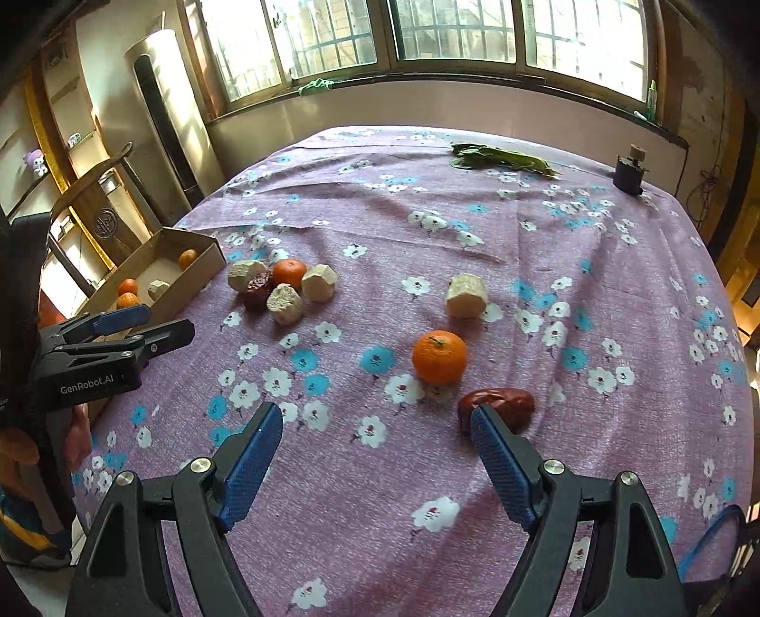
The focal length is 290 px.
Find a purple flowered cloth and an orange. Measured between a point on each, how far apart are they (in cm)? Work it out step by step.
Purple flowered cloth: pixel (378, 513), depth ≈ 14.7 cm
Orange: pixel (439, 356), depth ≈ 17.7 cm
Difference across the image ≈ 9.9 cm
Depth difference = 17.7 - 14.7 = 3.0 cm
Distance = √(difference across the image² + depth difference²) = √(9.9² + 3.0²) = 10.3 cm
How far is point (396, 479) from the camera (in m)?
0.159
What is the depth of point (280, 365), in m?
0.223
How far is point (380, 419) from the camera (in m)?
0.185
